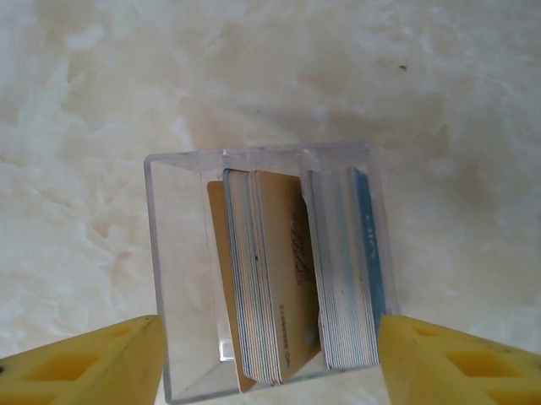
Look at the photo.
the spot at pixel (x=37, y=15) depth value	21.2 cm.
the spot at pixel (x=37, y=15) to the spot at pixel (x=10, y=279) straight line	16.8 cm.
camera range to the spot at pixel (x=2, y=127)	20.6 cm.
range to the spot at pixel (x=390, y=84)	20.6 cm.
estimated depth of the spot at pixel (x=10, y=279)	19.9 cm.
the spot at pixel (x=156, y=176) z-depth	20.3 cm.
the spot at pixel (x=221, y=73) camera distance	20.8 cm.
